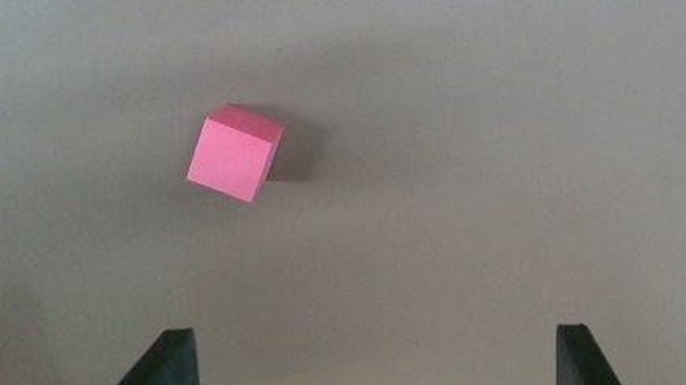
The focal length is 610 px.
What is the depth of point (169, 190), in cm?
59.5
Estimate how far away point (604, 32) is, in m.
0.56
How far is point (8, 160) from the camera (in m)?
0.59
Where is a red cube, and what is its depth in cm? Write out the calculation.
Location: (235, 153)
Opposite edges: (220, 191), (249, 112)
Size in the image = sqrt((249 - 220)^2 + (191 - 112)^2) = 84 px
Actual size: about 7.5 cm
Distance = focal length * actual size / size in the image = 610 * 7.5 / 84 = 54.5 cm
